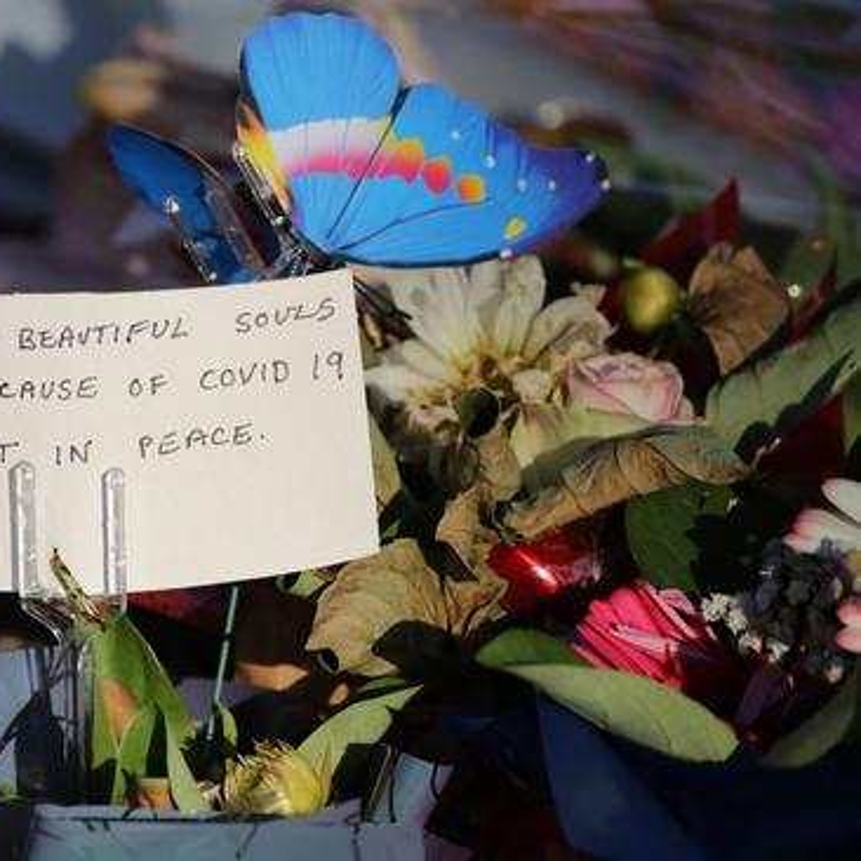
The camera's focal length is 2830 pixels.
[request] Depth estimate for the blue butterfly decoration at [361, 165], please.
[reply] 65.1 cm
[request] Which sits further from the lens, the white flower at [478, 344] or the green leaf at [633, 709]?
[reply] The white flower
